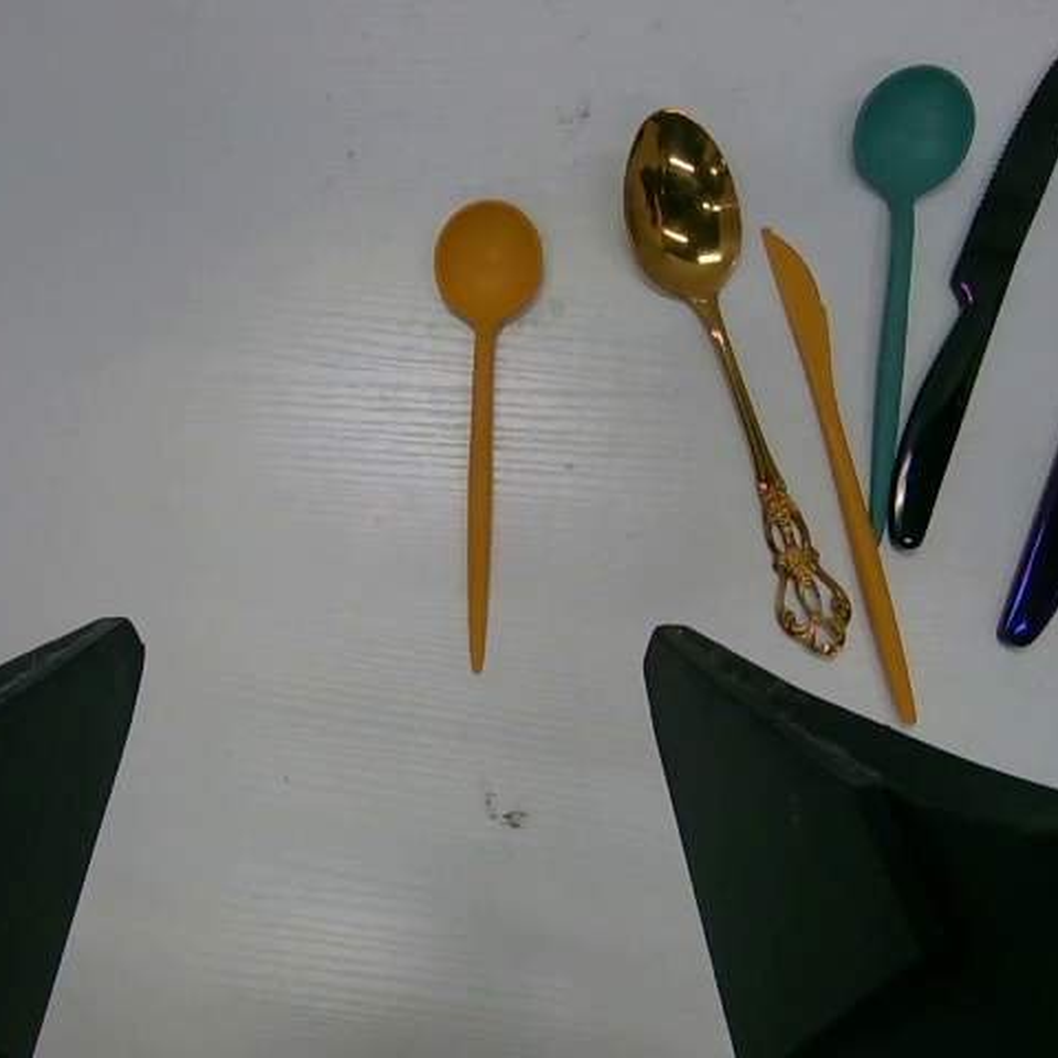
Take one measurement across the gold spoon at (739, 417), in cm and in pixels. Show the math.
True size ≈ 19.6 cm
Opposite edges: (655, 112), (800, 639)
Size in the image = √((800 - 655)² + (639 - 112)²) = 547 px
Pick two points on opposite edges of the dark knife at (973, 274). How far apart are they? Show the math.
True size ≈ 1.9 cm
Opposite edges: (954, 267), (1006, 286)
Size in the image = √((1006 - 954)² + (286 - 267)²) = 55 px
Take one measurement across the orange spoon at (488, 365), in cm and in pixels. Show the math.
True size ≈ 15.7 cm
Opposite edges: (488, 201), (488, 620)
Size in the image = 620 - 201 = 419 px
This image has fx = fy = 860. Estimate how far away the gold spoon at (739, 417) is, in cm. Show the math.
Depth = focal length × true size / size in the image = 860 × 19.6 / 547 = 30.8 cm
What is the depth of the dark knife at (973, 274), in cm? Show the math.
Depth = focal length × true size / size in the image = 860 × 1.9 / 55 = 29.7 cm
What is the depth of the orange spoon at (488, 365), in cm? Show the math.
Depth = focal length × true size / size in the image = 860 × 15.7 / 419 = 32.2 cm
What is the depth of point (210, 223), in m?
0.354
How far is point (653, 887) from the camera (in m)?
0.299
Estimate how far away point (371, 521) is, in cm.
32.8
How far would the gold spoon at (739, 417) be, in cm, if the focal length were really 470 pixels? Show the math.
Depth = focal length × true size / size in the image = 470 × 19.6 / 547 = 16.8 cm
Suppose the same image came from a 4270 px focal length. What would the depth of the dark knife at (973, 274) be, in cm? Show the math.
Depth = focal length × true size / size in the image = 4270 × 1.9 / 55 = 147.5 cm
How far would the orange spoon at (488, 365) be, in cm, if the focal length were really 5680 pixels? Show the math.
Depth = focal length × true size / size in the image = 5680 × 15.7 / 419 = 212.8 cm
